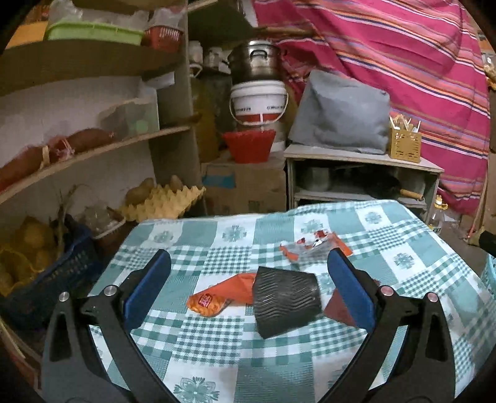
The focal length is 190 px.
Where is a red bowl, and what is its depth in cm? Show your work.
Pixel: (250, 146)
Endpoints: (228, 147), (271, 145)
Apparent size = sqrt((271 - 228)^2 + (147 - 145)^2) = 43 px
Actual size ≈ 18.1 cm
Depth = focal length * actual size / apparent size = 190 * 18.1 / 43 = 80.0 cm
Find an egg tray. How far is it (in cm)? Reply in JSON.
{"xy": [164, 203], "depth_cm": 67.0}
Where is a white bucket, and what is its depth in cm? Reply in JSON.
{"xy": [260, 101], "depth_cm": 84.8}
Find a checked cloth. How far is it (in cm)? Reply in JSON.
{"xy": [195, 343], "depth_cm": 17.4}
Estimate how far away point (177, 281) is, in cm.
27.4
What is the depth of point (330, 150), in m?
0.777
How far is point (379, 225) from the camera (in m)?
0.353
